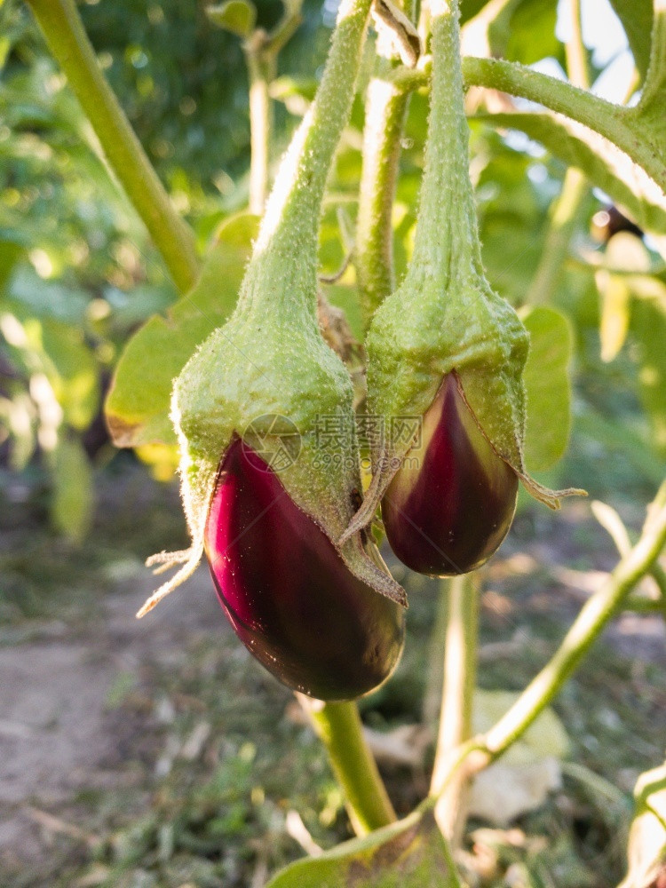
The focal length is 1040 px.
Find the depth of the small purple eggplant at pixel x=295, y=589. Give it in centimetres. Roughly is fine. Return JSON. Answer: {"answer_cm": 25}
